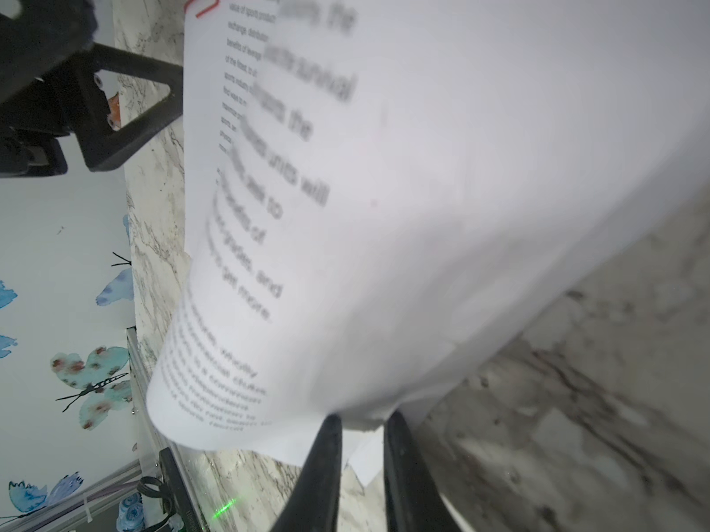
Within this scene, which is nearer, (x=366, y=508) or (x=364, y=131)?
(x=364, y=131)

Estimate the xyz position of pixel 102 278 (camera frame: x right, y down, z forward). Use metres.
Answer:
(-0.368, 0.016, 0.434)

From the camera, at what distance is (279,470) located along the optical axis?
0.533ft

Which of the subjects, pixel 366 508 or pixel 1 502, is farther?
pixel 1 502

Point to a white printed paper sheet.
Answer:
(434, 184)

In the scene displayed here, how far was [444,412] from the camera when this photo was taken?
0.085 m

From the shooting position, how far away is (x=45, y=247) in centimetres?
37.8

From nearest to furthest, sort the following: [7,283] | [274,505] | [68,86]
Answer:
[68,86] → [274,505] → [7,283]

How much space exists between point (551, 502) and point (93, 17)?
0.543 ft

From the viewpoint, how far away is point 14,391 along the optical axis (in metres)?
0.415

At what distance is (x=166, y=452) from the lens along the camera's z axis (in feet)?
1.162

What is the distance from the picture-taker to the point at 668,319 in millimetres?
51

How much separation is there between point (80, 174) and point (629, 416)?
0.520 m

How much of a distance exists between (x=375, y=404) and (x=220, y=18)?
16.8 cm

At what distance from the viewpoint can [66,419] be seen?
0.474 meters

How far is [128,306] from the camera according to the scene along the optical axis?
47.2cm

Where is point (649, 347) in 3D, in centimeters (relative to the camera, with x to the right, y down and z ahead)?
(5.3, 1.4, 5.4)

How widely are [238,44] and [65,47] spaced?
0.215 ft
